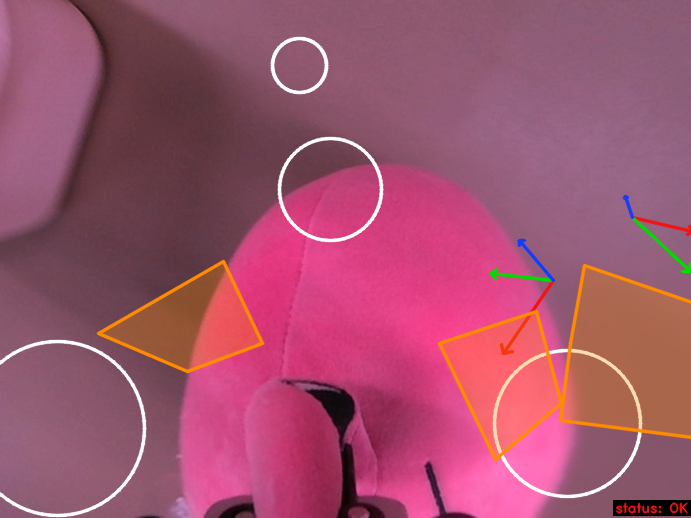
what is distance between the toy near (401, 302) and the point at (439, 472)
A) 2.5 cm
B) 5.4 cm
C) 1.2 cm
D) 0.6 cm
B
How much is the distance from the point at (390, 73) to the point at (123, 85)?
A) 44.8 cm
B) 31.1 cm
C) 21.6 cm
C
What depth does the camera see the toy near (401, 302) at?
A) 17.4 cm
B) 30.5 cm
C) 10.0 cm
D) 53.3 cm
A
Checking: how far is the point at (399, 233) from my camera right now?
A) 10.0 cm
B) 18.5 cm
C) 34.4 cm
B
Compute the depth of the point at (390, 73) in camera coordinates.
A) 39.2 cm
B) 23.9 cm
A
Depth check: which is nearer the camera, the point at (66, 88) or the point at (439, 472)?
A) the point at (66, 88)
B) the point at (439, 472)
B
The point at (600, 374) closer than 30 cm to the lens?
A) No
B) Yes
A
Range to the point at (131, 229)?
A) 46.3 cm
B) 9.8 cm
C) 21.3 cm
A
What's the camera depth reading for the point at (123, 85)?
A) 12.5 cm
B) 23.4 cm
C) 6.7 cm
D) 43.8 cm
D
